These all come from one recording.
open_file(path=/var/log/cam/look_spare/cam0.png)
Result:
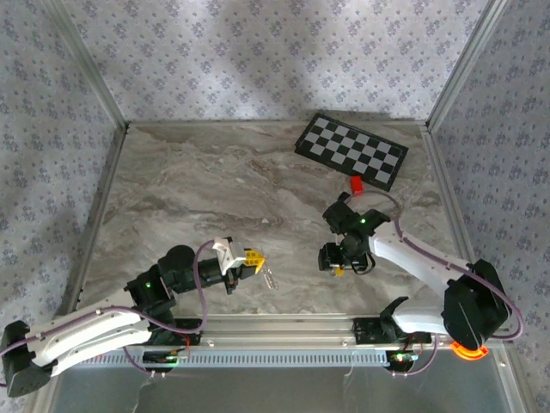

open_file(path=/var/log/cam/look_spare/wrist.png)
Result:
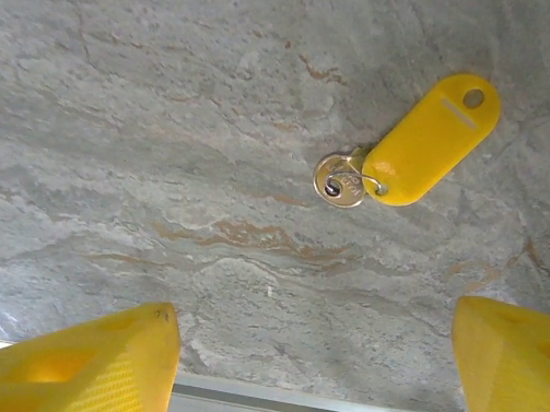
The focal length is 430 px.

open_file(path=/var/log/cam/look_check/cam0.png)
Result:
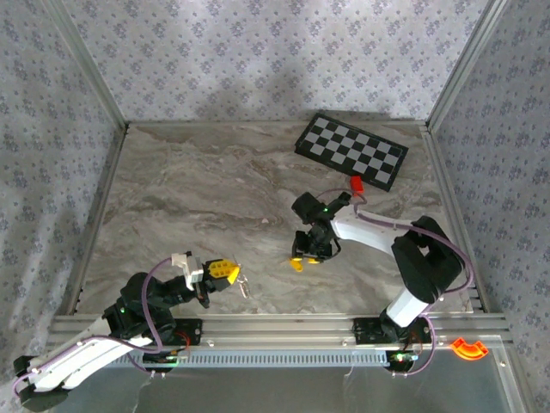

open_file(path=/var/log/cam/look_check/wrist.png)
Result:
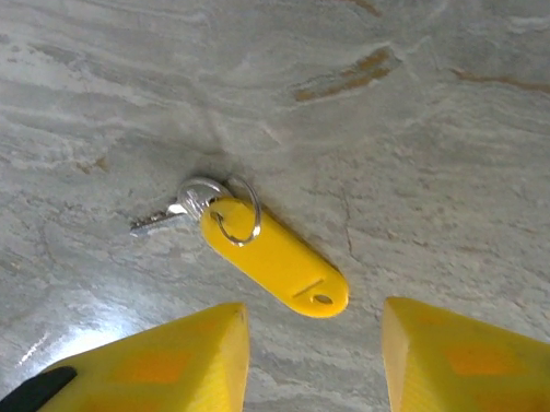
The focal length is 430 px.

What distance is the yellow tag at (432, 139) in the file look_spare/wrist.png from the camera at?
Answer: 0.128 metres
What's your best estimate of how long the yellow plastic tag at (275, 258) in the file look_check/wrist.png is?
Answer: 0.048 metres
